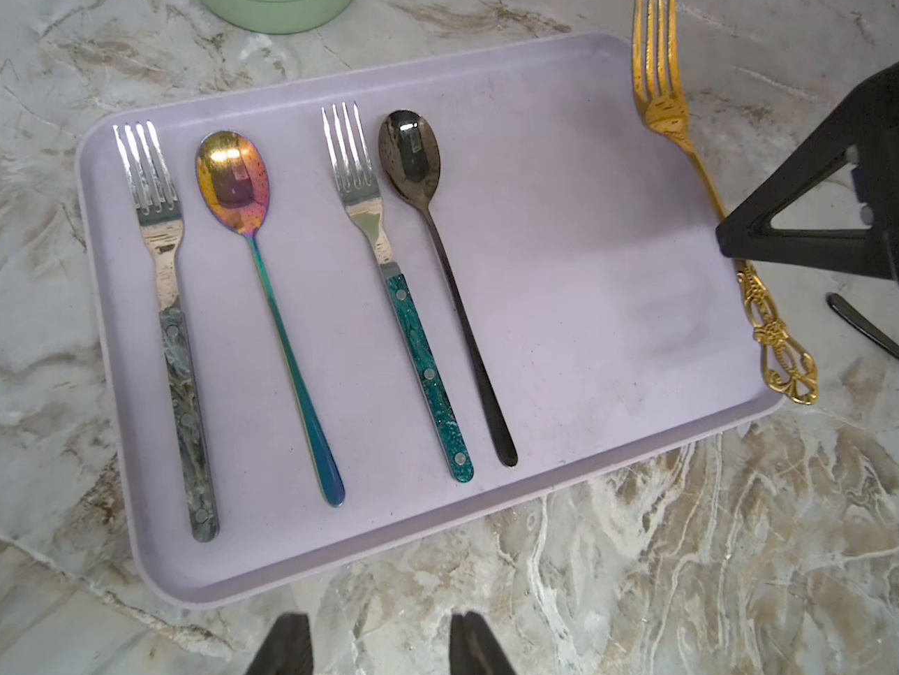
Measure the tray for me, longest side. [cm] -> About 38.7 cm.
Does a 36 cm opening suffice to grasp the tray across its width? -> yes
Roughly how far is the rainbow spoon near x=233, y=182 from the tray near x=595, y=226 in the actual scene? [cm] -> The distance is about 22.5 cm.
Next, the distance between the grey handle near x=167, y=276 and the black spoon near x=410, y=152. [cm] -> Roughly 15.7 cm.
